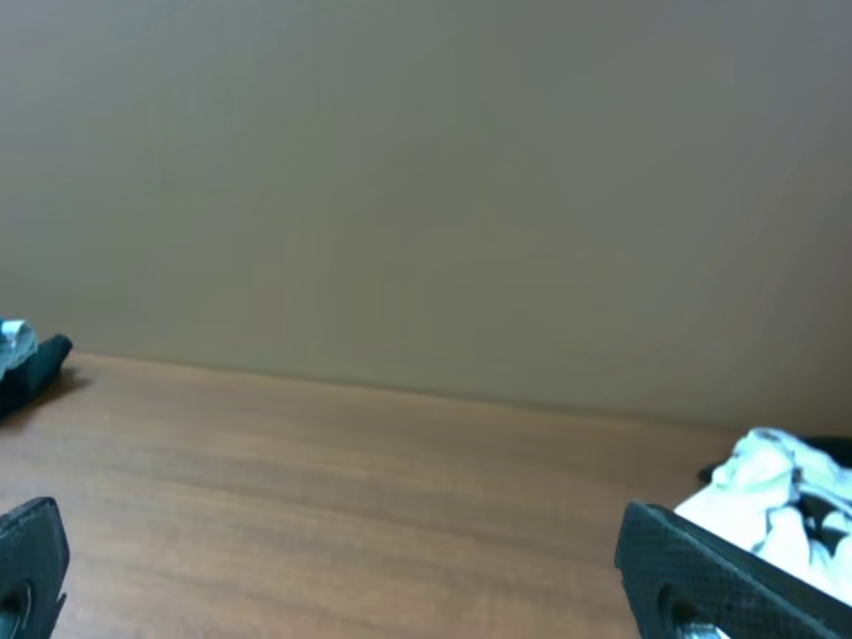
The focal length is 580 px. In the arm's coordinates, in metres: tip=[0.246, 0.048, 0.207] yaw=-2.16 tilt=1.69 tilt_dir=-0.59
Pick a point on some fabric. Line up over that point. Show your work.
Fabric: pixel (831, 520)
Going straight down, the gripper lands: below the picture
Gap right in the picture ≈ 0.325 m
Gap up in the picture ≈ 0.248 m
Picture right, in the arm's axes = (cos(yaw), sin(yaw)) = (cos(-2.16), sin(-2.16)) = (-0.556, -0.831)
Picture up, in the arm's axes = (-sin(yaw), cos(yaw)) = (0.831, -0.556)
Move = gap right · picture right + gap up · picture up = 0.325 · (-0.556, -0.831) + 0.248 · (0.831, -0.556) = (0.025, -0.408) m
Target = tip + move = (0.246, 0.048) + (0.025, -0.408) = (0.271, -0.360) m
Length of the move = √(0.025² + (-0.408)²) = 0.409 m
Lined up before the move (within 0.02 m)? 0.409 ≥ 0.02, so no
